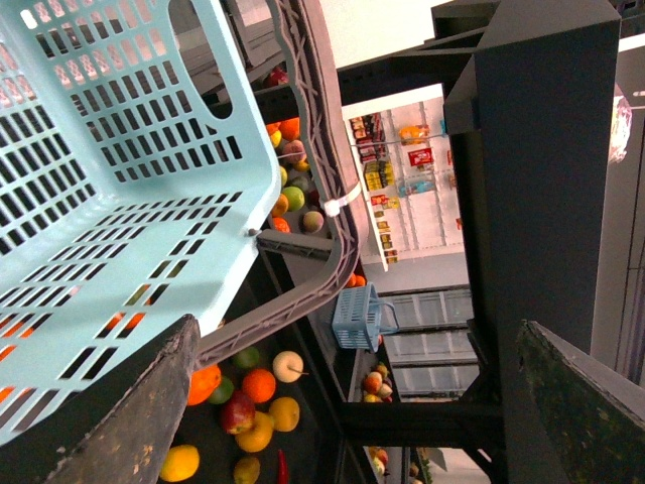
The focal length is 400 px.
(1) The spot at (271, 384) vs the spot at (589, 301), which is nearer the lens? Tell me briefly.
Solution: The nearer one is the spot at (589, 301).
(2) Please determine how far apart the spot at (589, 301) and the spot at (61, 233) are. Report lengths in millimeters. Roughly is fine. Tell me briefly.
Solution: That's roughly 532 mm.
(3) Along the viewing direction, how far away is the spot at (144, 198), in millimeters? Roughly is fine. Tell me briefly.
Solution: Approximately 430 mm.
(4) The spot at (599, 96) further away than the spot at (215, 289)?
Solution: yes
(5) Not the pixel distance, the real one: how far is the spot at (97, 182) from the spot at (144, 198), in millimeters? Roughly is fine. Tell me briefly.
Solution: roughly 51 mm
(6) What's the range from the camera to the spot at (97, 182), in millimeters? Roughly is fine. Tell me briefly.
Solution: 423 mm, roughly.
